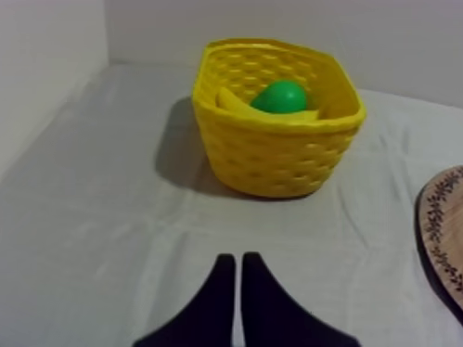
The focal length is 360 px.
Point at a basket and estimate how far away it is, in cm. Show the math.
Position in the image: (274, 157)
Opposite edges: (193, 100), (351, 139)
Apparent size = sqrt((351 - 193)^2 + (139 - 100)^2) = 163 px
Physical size ≈ 17.5 cm
Depth = focal length * physical size / apparent size = 360 * 17.5 / 163 = 38.7 cm
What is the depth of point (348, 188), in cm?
44.2
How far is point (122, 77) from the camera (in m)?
0.680
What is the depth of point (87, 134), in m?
0.526
